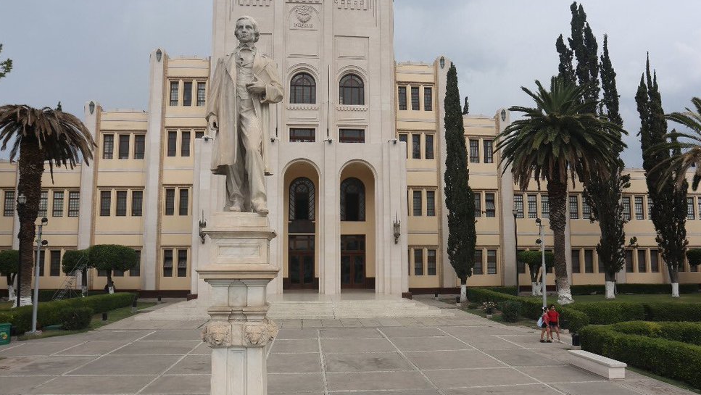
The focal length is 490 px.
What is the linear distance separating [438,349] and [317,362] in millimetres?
4531

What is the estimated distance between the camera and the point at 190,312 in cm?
2620

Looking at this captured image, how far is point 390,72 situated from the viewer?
36694 mm

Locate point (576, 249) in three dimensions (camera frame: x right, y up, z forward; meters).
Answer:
(18.66, -4.30, 41.17)

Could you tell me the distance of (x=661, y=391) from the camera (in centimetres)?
1138

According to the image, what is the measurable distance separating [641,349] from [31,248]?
25.3 meters

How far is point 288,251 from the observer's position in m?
36.9

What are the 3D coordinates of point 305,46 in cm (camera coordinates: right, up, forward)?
(-337, 1131, 3648)

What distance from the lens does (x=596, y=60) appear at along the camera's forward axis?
37503mm

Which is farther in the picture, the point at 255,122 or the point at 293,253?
the point at 293,253

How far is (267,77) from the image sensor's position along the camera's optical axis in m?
6.30

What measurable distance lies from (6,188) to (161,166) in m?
12.2

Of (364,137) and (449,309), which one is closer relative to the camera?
(449,309)

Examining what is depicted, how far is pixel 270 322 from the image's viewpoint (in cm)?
569

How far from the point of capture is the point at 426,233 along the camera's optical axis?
129 feet

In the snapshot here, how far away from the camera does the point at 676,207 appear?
35.0m

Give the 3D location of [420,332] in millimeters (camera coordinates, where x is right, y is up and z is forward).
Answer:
(2919, -5616, 20636)

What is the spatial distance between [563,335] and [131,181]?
3216cm

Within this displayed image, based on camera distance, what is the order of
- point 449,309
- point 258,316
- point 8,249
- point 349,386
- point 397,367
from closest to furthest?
1. point 258,316
2. point 349,386
3. point 397,367
4. point 449,309
5. point 8,249

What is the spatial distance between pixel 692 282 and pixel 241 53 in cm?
4731

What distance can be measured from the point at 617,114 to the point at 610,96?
1.47 meters

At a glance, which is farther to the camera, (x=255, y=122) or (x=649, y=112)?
(x=649, y=112)

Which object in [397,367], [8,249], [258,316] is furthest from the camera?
[8,249]
